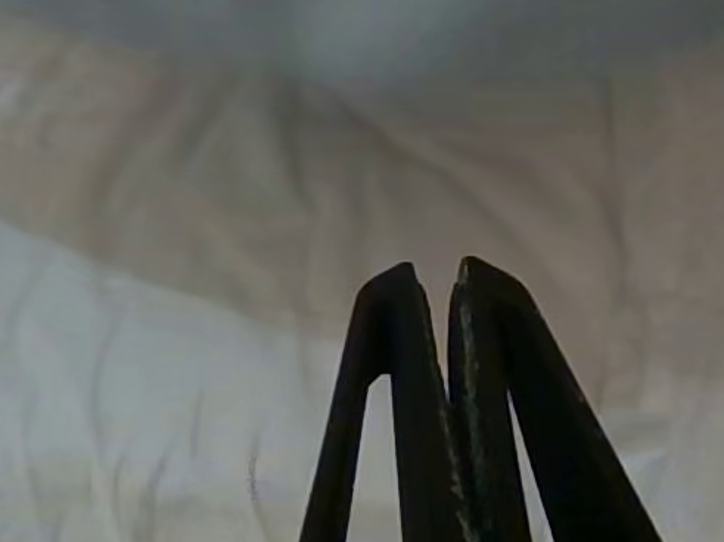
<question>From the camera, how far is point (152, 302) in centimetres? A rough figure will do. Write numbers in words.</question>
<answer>thirty-five centimetres</answer>
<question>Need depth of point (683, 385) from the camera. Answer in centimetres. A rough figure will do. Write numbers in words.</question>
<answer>twenty-eight centimetres</answer>
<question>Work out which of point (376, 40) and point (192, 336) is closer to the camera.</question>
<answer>point (192, 336)</answer>
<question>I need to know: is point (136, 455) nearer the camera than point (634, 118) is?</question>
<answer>yes</answer>
